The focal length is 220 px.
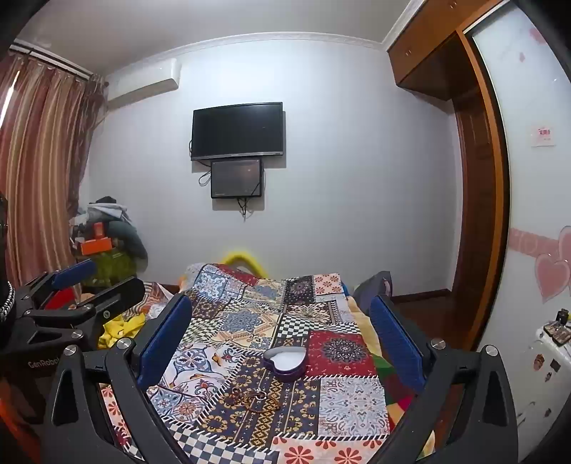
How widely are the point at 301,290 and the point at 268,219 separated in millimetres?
820

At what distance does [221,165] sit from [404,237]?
1.619m

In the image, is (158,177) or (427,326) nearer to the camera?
(427,326)

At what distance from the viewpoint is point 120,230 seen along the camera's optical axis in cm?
149.7

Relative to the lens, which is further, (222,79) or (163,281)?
(163,281)

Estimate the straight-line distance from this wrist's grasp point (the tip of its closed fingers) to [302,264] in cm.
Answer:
163.6

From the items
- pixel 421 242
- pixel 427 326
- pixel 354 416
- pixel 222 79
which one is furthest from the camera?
pixel 421 242

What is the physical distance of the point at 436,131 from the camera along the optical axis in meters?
1.514

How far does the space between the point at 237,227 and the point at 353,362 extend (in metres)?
1.431

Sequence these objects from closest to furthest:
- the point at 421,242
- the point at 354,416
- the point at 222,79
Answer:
the point at 354,416
the point at 222,79
the point at 421,242

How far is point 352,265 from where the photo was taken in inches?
68.36

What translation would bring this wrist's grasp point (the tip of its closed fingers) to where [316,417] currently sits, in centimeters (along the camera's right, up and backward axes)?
(6.3, -26.8, -14.4)

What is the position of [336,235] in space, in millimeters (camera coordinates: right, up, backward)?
(456, 7, -1698)

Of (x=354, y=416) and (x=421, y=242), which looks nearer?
(x=354, y=416)

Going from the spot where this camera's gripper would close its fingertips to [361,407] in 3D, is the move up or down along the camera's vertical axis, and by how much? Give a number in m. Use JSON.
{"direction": "down", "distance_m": 0.259}

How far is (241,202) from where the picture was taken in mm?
1678

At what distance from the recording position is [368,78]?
1.464 metres

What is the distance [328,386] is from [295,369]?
76 mm

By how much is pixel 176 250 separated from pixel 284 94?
159.0 centimetres

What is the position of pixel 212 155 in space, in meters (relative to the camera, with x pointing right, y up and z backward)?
(-0.498, 0.610, -1.551)

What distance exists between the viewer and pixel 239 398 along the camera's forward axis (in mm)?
331

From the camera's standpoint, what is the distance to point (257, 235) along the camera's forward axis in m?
1.715

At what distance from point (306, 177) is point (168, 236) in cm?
124.4

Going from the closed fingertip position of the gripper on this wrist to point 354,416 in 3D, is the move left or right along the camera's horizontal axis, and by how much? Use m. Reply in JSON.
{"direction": "right", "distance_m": 0.125}

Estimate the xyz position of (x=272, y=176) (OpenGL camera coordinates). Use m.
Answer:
(-0.042, 0.455, -1.639)

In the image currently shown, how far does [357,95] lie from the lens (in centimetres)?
150.2

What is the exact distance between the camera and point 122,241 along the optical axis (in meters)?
1.537
